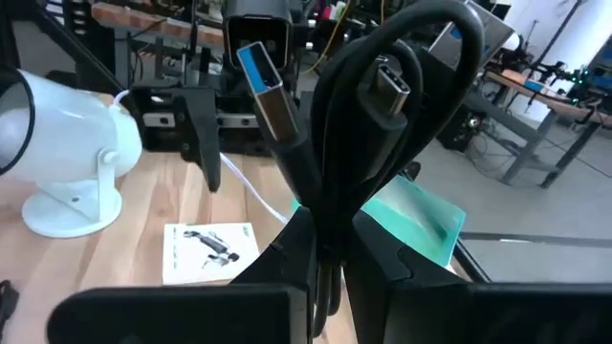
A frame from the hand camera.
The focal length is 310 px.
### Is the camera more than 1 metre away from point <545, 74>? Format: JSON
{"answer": true}

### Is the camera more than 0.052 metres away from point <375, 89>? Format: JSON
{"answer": true}

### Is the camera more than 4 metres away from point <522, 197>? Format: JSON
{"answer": false}

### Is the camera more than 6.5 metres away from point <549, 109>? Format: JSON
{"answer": false}

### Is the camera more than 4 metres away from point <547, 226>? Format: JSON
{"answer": false}

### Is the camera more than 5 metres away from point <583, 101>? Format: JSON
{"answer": false}

